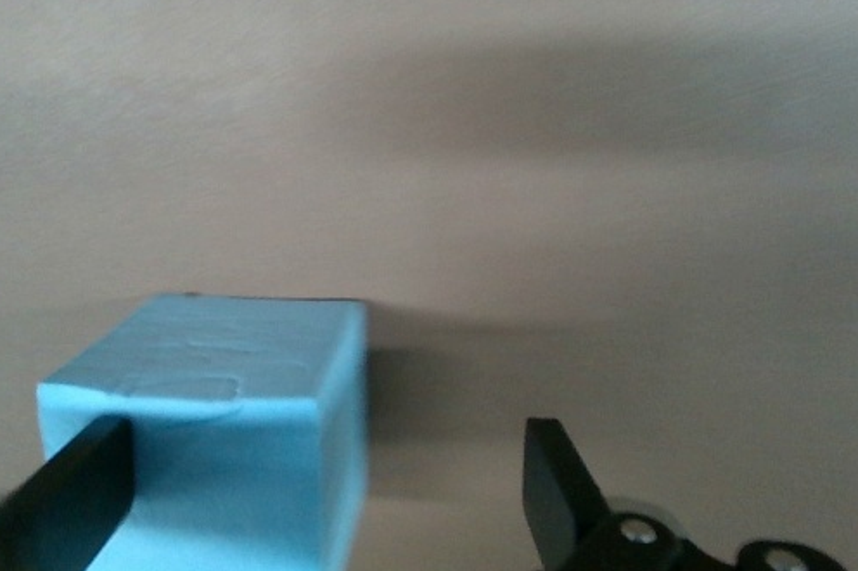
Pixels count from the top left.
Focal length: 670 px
Seen from the wrist camera, the blue block @ <229, 450> is offset from the fingertips by 0.02 meters to the left.
